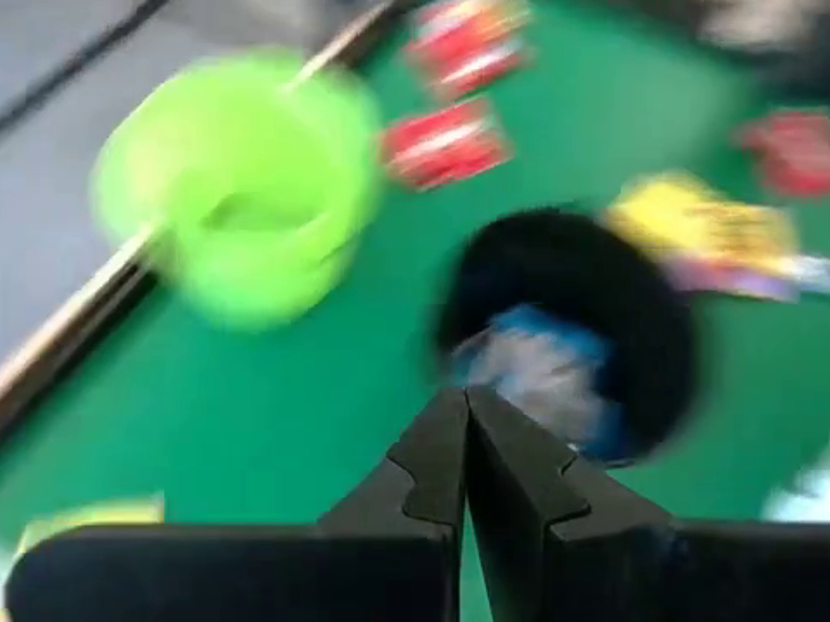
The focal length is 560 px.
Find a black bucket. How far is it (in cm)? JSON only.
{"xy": [545, 260], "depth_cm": 34.1}
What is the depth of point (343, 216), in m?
0.315
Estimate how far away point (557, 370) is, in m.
0.342
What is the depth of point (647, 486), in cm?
36.3
